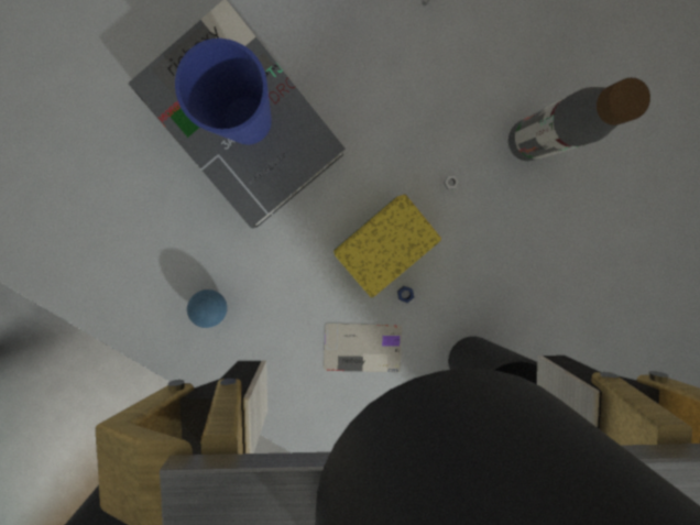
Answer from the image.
The z-distance from the camera to the sponge located at (x=386, y=244) is 37.0 cm.
The bottle located at (x=579, y=119) has a depth from the camera of 30.1 cm.
The range from the camera to the cup located at (x=225, y=90) is 32.4 cm.
